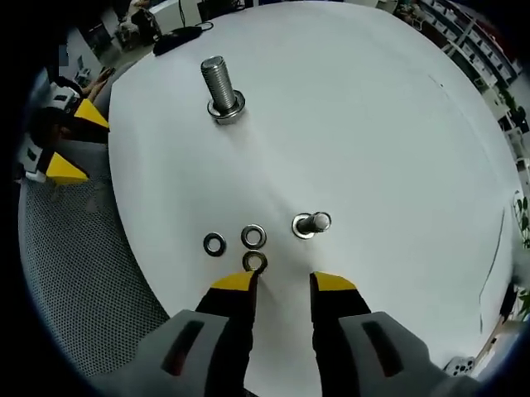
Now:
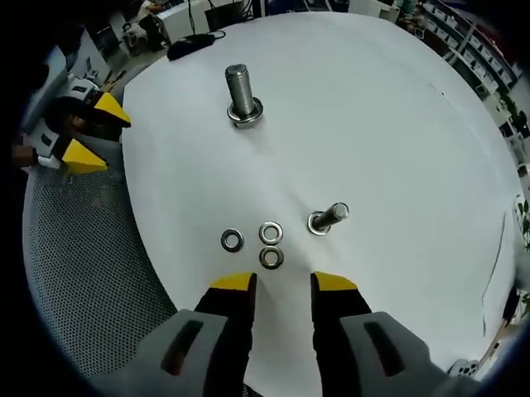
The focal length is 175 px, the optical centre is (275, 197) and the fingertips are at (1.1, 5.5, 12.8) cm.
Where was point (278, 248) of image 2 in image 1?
[261, 252]
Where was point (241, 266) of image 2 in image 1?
[224, 271]
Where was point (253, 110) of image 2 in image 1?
[234, 104]
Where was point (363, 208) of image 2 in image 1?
[353, 208]
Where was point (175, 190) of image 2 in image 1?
[158, 194]
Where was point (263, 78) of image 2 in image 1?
[249, 69]
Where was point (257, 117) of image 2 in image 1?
[239, 112]
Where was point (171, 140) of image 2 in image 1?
[154, 140]
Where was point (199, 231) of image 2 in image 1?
[183, 235]
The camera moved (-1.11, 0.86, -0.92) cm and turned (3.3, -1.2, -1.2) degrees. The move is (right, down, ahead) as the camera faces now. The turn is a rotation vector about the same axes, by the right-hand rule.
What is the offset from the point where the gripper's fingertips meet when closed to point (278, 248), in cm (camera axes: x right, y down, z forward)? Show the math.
Match in image 1: (261, 252)
Lens distortion: small
Without the rotation = (261, 252) rotated by (-3.3, 1.2, 1.2) degrees = (263, 263)
Parallax in x = 263 - 278 = -15 px
Pixels from centre = 263 - 275 = -12 px
Depth = (focal length * move right - pixels from centre * move ahead) / parallax = (175 * (-1.11) - (-12) * (-0.92)) / (-15) = (-194.25 - 11.04) / (-15) = -205.29 / (-15) = 13.7 cm
Right of the camera = (x - centre x) * depth / focal length = (278 - 275) * 13.7 / 175 = 0.2 cm
Down from the camera = (y - centre y) * depth / focal length = (248 - 197) * 13.7 / 175 = 4.0 cm
From the fingertips = (right, down, depth) - fingertips = (0.2, 4.0, 13.7) - (1.1, 5.5, 12.8) = (-0.9, -1.5, 0.9) cm
If I closed now, would that point be between the fingertips? maybe
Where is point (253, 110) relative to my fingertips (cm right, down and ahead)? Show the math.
Match in image 1: (234, 104)
Lens distortion: too large to triangulate
Depth ≈ 15.6 cm
Right of the camera ≈ -2.1 cm
Down from the camera ≈ -8.6 cm
From the fingertips = (right, down, depth) - fingertips = (-2.1, -8.6, 15.6) - (1.1, 5.5, 12.8) = (-3.2, -14.1, 2.8) cm
If I closed now, would that point be between the fingertips? no
